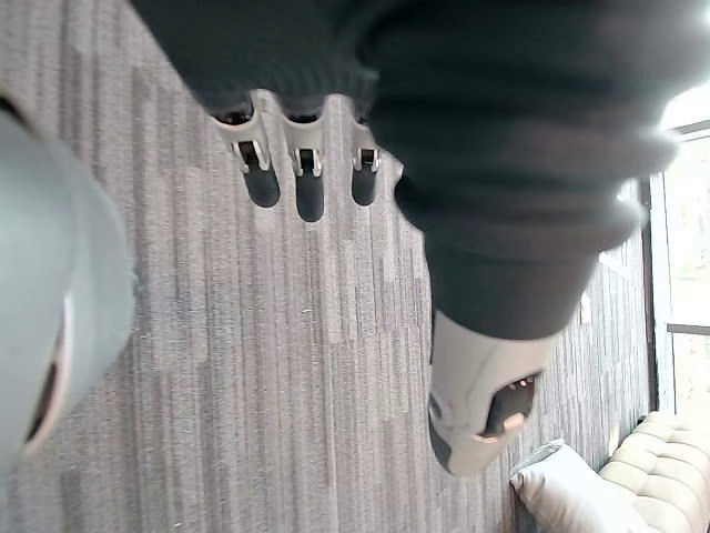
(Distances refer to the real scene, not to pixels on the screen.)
### From the spot at (42, 103), how far is the spot at (475, 233)? No need to be exact.
About 62 centimeters.

### I want to know how far the spot at (120, 39) is from the camera. No need to be exact.
The spot at (120, 39) sits about 49 centimeters away.

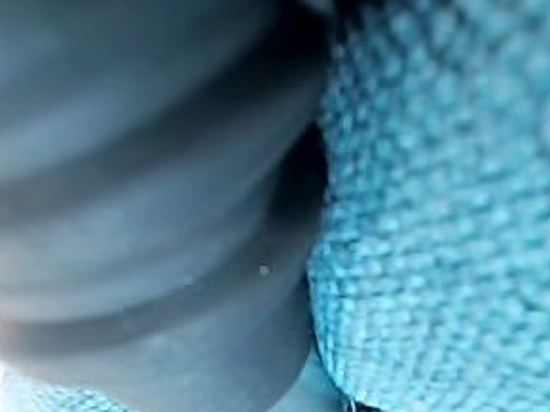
### From the spot at (543, 299), how far is the spot at (300, 230)? No need to be exact.
About 3 centimeters.

### I want to know how far the spot at (395, 257) is from the camera. No need to be exact.
The spot at (395, 257) sits about 7 centimeters away.

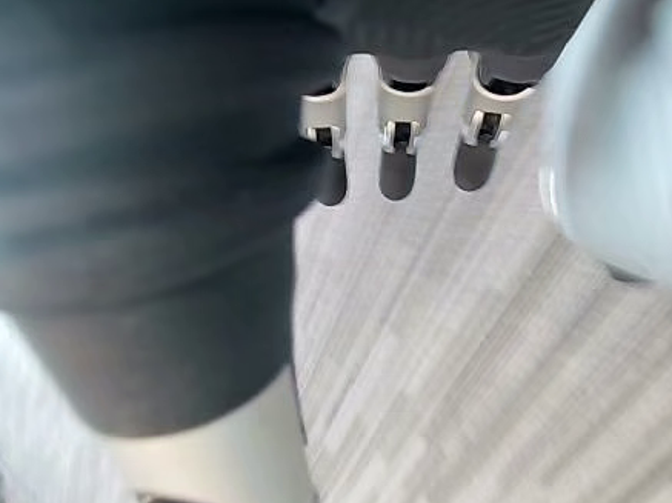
### From the spot at (483, 468), how far is the spot at (274, 162)? No need to be exact.
About 79 centimeters.

### I want to know how far the spot at (665, 417) is from the camera. No need to be exact.
The spot at (665, 417) sits about 54 centimeters away.

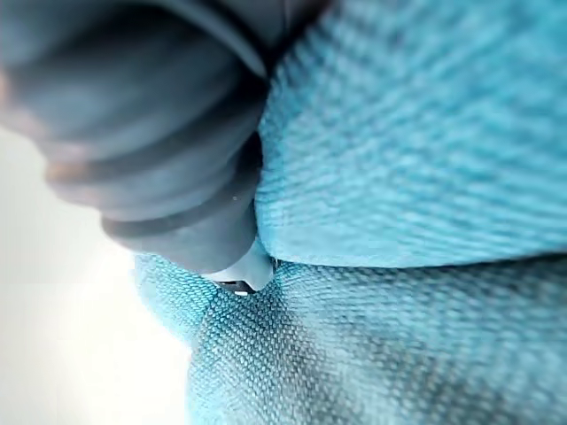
### From the spot at (455, 279), how far is the spot at (345, 38)? No need to be exact.
About 9 centimeters.

### I want to know how far the spot at (345, 38) is from the camera. No need to be exact.
The spot at (345, 38) sits about 7 centimeters away.

